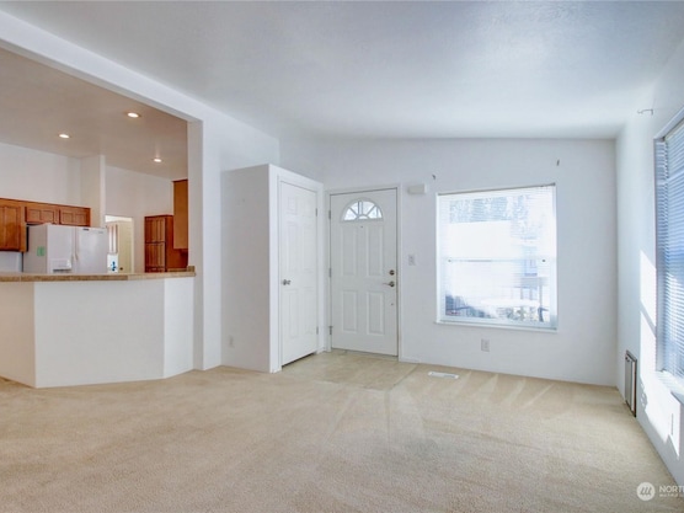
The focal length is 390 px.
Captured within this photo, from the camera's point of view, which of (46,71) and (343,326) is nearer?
(46,71)

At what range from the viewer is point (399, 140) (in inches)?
176

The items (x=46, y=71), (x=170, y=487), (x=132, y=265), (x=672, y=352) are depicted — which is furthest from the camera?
(x=132, y=265)

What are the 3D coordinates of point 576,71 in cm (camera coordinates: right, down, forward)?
(146, -115, 246)

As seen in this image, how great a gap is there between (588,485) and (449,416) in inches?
38.9

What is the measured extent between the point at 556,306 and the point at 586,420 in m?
1.23

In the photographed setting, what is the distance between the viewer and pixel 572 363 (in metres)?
3.75

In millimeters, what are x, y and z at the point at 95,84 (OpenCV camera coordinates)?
(-2038, -1422, 3158)

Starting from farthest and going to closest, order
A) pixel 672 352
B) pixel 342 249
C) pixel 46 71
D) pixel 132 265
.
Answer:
pixel 132 265 > pixel 342 249 > pixel 46 71 > pixel 672 352

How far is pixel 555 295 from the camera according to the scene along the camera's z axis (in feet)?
12.7

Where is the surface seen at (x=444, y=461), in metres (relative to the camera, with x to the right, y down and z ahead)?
(0.59, 1.19, 2.26)

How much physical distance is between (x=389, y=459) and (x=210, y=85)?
3.27 metres

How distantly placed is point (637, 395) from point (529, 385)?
2.92 ft

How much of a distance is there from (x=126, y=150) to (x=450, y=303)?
16.7 feet

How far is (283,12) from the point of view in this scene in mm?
2209

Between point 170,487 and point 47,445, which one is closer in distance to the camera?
point 170,487

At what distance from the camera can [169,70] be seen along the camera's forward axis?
3169 millimetres

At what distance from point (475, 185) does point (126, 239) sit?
274 inches

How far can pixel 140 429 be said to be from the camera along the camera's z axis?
8.56 feet

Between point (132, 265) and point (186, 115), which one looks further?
point (132, 265)

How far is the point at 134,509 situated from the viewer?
1789 mm

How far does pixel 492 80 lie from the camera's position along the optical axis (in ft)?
8.88

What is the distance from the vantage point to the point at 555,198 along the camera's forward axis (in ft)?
12.5
